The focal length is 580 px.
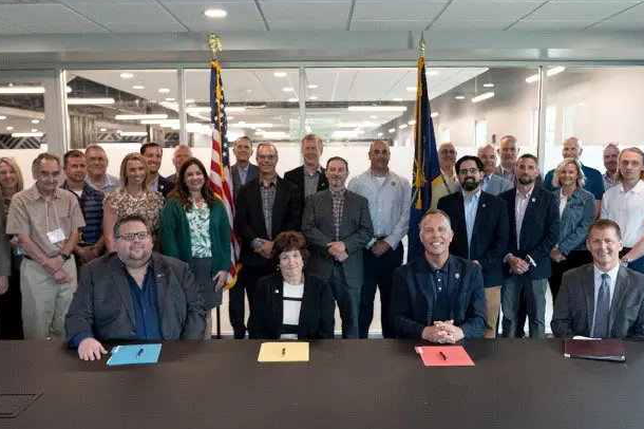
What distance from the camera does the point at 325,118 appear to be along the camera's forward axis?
5.86m

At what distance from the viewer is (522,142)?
5878mm

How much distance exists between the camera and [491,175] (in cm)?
457

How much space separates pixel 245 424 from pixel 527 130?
5084 mm

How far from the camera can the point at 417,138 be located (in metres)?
4.67

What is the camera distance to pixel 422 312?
2.76 m

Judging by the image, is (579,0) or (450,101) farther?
(450,101)

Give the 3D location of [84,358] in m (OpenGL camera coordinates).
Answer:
(-0.92, -0.56, -2.24)

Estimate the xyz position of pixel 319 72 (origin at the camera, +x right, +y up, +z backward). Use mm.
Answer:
(-25, 1417, -5825)

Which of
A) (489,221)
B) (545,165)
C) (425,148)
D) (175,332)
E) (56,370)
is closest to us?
(56,370)

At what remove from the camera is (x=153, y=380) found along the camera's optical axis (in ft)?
6.47

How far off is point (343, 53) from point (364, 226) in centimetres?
196

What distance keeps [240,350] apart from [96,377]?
1.81 feet

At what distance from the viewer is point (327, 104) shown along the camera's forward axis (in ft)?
19.3

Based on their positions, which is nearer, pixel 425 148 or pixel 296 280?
pixel 296 280

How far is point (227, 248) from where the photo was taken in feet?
12.7

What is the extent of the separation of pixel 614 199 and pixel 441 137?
2.15 meters

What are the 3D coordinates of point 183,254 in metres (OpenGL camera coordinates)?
(-0.88, -0.25, -3.67)

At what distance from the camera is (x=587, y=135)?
19.2 feet

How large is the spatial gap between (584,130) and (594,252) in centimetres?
362

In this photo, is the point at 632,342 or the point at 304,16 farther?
the point at 304,16

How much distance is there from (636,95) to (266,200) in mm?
4081

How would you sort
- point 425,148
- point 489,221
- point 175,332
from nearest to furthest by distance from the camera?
point 175,332 < point 489,221 < point 425,148
